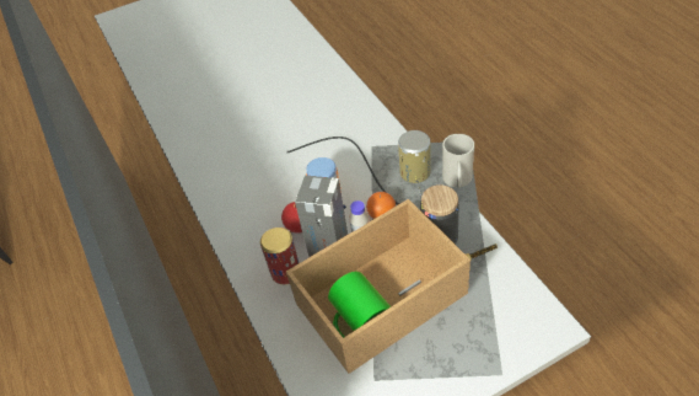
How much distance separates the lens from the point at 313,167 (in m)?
1.490

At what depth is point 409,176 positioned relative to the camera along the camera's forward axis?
1.547 meters

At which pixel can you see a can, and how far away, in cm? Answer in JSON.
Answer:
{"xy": [414, 156], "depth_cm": 149.4}

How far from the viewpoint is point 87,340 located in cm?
217.5

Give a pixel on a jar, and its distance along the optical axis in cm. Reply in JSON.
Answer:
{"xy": [442, 209], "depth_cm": 132.7}

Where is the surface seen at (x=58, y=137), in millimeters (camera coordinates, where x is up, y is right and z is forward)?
(98, -472, 1096)

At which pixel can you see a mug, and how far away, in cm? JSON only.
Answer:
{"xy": [457, 165], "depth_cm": 146.7}

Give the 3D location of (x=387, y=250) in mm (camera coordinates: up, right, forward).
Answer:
(-115, 85, 1439)

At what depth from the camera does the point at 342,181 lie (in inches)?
62.80

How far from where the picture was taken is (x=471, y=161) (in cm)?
149.7

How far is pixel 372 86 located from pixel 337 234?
5.343 ft

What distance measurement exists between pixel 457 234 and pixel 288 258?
0.370m

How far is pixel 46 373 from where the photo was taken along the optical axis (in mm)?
2110

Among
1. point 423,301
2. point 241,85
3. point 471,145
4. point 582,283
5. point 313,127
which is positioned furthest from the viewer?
point 582,283

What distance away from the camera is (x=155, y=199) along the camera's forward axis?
2.561 m

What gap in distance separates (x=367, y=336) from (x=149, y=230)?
1.478m

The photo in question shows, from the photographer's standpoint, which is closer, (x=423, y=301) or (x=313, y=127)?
(x=423, y=301)

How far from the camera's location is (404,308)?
1.224 metres

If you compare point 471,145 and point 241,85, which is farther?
point 241,85

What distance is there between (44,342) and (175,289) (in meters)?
0.438
